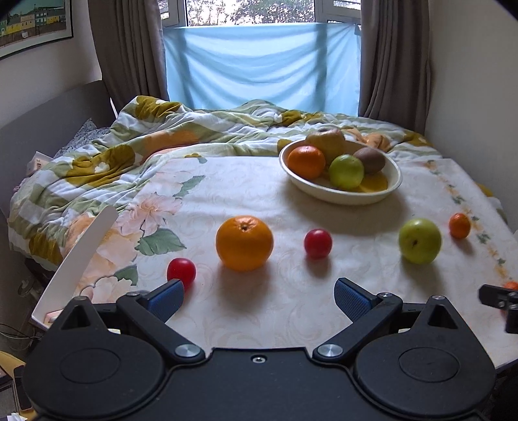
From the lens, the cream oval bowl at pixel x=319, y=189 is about 29.6 cm away.
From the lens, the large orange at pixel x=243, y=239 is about 22.2 cm away.
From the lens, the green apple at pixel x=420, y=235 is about 21.5 cm away.
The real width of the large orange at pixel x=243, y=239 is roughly 5.5 cm.
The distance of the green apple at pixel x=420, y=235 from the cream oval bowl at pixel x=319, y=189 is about 13.7 cm.
